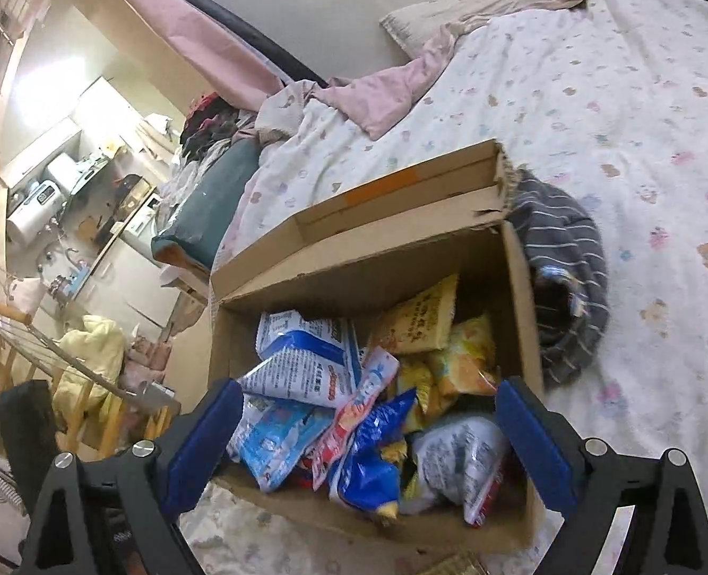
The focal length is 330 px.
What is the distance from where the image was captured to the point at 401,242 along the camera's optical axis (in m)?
0.215

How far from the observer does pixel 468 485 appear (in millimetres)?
154

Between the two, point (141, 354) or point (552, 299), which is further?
point (141, 354)

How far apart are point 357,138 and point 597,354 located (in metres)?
0.680

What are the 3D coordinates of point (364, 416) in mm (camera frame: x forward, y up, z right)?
(195, -81, 6)

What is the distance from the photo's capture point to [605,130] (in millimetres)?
286

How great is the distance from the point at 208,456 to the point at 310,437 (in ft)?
0.685

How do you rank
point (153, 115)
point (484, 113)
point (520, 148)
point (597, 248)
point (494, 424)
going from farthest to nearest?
point (153, 115)
point (484, 113)
point (520, 148)
point (597, 248)
point (494, 424)

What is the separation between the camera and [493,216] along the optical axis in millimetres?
178

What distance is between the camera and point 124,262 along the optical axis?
7.245ft

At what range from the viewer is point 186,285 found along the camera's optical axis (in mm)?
1025

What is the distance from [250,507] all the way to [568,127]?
2.032ft

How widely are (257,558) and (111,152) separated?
3317 mm

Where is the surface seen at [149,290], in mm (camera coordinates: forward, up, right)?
(2349, -26, -1703)

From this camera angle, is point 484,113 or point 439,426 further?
point 484,113

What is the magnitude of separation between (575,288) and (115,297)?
9.023 feet

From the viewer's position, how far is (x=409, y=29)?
3.388 ft

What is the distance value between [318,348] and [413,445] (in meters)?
0.113

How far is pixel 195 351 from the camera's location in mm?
1847

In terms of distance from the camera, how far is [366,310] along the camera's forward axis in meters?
0.309

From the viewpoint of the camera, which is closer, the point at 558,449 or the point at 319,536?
the point at 558,449

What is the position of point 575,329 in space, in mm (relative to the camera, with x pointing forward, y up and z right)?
(182, -28, 148)

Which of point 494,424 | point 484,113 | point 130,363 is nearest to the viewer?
point 494,424
